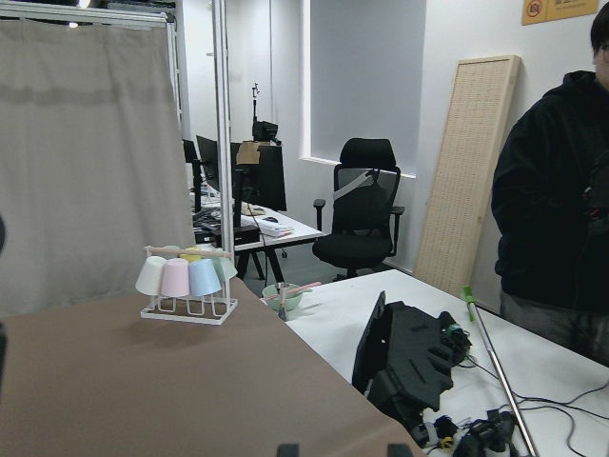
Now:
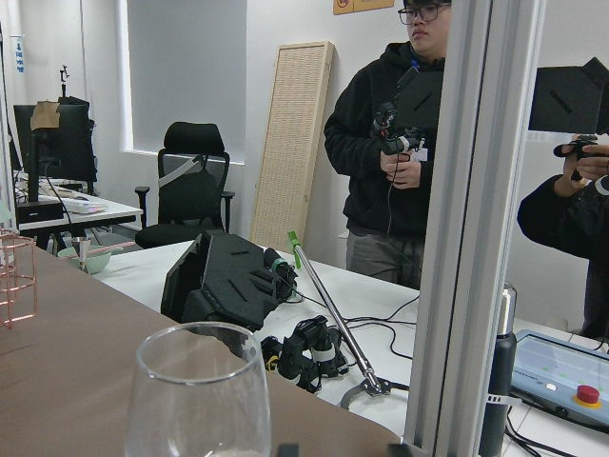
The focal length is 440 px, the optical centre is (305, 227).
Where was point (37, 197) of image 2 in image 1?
[240, 222]
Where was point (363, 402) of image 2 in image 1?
out of view
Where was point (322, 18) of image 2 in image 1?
[508, 29]
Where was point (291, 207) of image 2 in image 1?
[463, 227]
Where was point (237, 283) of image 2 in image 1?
[416, 362]
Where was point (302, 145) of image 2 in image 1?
[478, 164]
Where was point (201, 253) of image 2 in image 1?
[383, 319]
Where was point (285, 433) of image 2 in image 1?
out of view
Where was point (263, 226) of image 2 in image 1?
[432, 244]
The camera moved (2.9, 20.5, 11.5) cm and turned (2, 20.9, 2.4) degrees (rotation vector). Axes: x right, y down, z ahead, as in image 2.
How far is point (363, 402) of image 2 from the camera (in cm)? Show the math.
Same point in image 1: out of view, so can't triangulate
Estimated depth ≈ 68.1 cm
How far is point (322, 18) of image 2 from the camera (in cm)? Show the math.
Same point in image 1: (508, 29)
Lens distortion: small
With the camera's turn undone = (508, 29) rotated by (-2, -20.9, -2.4) degrees = (326, 59)
Parallax in y = 59 - 18 = 41 px
Pixels from centre = 59 - 227 = -168 px
Depth = (focal length × move down - pixels from centre × move ahead) / parallax = (440 × 20.5 - (-168) × 11.5) / 41 = (9020 - (-1932)) / 41 = 10952 / 41 = 267.1 cm
